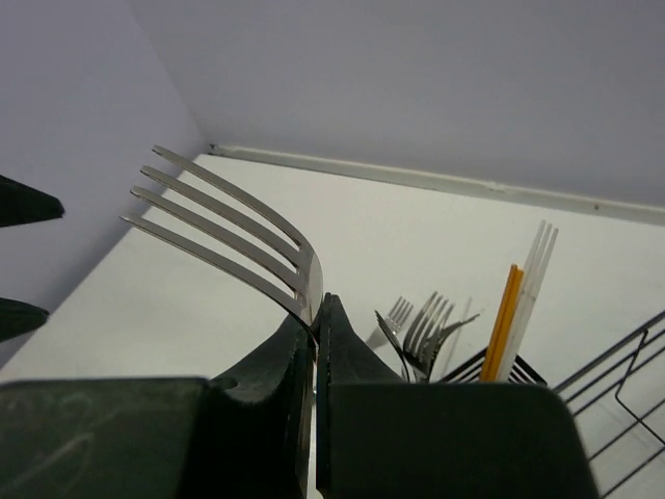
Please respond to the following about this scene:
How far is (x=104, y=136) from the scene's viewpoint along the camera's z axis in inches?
28.43

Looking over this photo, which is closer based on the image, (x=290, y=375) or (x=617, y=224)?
(x=290, y=375)

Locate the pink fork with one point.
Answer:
(234, 224)

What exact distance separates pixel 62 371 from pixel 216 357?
247 millimetres

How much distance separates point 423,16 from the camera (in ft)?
1.656

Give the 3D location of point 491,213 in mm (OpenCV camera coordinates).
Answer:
(230, -57, 599)

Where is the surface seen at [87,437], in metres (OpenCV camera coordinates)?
(-0.019, 0.014, 0.031)

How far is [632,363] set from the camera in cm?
42.4

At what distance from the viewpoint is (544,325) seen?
477 mm

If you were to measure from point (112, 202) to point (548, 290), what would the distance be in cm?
74.3

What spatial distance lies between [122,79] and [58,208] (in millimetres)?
570

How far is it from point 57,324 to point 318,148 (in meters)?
0.544

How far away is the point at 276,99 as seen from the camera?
2.435 feet

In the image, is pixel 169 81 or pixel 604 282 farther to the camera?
pixel 169 81

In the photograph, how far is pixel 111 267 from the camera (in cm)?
71.5

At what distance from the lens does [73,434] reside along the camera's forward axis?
1.23 inches

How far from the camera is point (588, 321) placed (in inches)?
18.47

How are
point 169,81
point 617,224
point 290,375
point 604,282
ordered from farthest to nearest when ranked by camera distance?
point 169,81 → point 617,224 → point 604,282 → point 290,375
